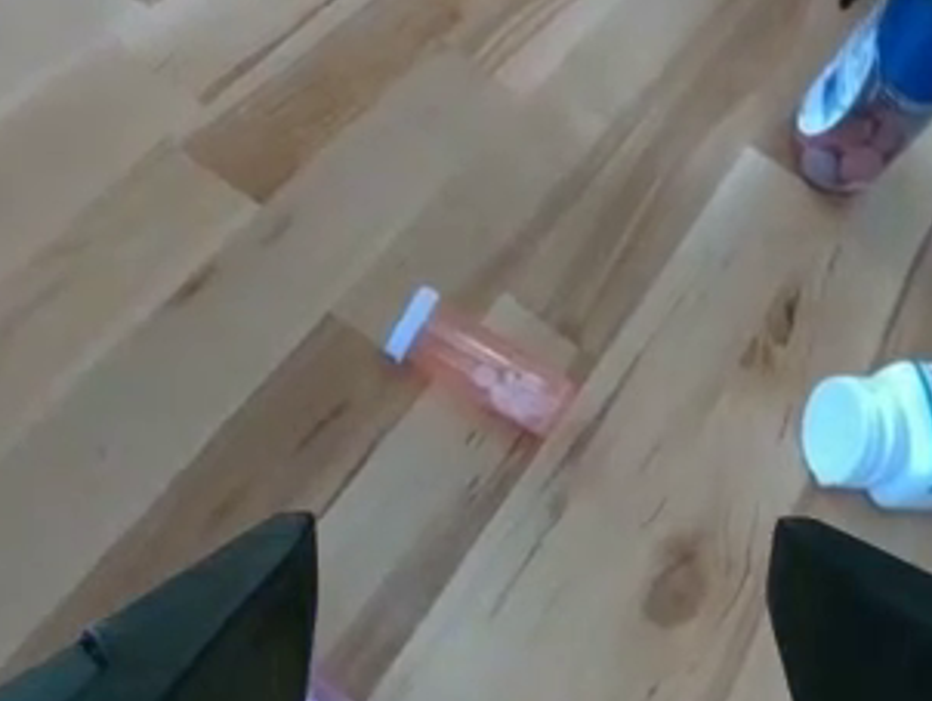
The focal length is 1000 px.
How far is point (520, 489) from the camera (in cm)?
34.3
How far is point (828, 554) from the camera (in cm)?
9.4
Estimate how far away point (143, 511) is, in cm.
30.8
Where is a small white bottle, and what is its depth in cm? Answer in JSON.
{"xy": [930, 433], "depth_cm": 35.0}
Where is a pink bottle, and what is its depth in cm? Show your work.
Location: (442, 341)
Edges: (402, 317), (557, 418)
Size in the image = √((557 − 402)² + (418 − 317)²) = 185 px
Physical size ≈ 6.5 cm
Distance = focal length × physical size ÷ size in the image = 1000 × 6.5 ÷ 185 = 35.1 cm
